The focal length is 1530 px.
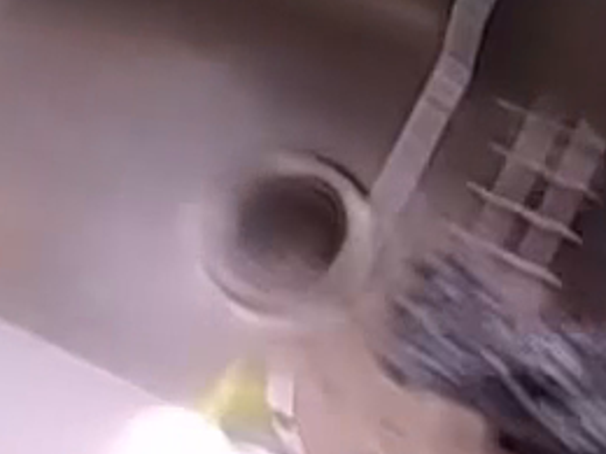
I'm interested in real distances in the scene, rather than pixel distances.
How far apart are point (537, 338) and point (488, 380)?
0.04m

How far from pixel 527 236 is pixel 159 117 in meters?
0.29

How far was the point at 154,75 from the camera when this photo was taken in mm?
1046

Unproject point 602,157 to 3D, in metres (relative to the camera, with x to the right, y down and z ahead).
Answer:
(0.176, -0.041, 0.904)

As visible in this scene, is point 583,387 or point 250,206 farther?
point 250,206

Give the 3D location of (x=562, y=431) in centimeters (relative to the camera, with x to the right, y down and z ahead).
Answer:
(12.9, 10.1, 77.1)

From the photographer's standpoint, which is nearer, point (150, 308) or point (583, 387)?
point (583, 387)

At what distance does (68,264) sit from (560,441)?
0.38 meters

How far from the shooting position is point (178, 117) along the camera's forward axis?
1.04m

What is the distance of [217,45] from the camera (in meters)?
1.05

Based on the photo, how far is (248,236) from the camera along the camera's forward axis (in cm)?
100.8

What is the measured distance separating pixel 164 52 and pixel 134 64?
23 millimetres

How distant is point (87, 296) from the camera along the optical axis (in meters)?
1.01

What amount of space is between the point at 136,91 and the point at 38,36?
8.1 centimetres

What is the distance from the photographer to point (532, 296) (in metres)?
0.84

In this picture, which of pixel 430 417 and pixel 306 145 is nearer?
pixel 430 417

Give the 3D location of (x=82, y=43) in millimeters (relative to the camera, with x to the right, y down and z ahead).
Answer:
(-154, -128, 1055)

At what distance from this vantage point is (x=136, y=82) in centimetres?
104.4

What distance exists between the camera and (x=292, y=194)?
1.01 meters

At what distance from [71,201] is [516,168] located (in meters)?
0.31

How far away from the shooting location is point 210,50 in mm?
1052
